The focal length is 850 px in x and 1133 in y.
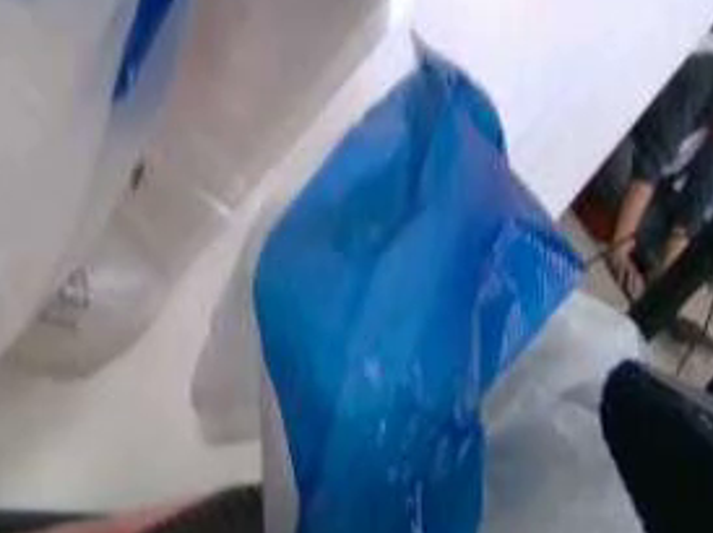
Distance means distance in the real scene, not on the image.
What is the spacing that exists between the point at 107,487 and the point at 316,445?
0.542 meters

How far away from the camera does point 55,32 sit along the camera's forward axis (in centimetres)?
27.7

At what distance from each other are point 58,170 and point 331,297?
0.528 ft

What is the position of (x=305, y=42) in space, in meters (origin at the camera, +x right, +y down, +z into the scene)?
(-0.026, -0.079, 0.415)

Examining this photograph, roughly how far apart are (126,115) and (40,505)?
0.410 metres

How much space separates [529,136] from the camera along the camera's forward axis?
26.05 inches

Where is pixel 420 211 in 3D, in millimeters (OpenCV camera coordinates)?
(10, -6, 146)

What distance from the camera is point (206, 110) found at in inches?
17.27

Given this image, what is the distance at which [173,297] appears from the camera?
0.544 metres

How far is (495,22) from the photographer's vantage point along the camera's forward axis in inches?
22.40

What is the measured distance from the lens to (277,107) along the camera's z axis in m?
0.439

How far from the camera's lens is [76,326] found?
18.60 inches

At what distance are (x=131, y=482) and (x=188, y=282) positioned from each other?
0.557ft

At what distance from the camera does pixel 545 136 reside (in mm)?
674

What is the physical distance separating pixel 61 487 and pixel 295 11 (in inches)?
13.33

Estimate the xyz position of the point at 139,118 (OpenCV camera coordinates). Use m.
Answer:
(-0.070, -0.035, 0.267)

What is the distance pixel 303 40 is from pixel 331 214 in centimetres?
27.5

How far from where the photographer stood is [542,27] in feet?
1.963
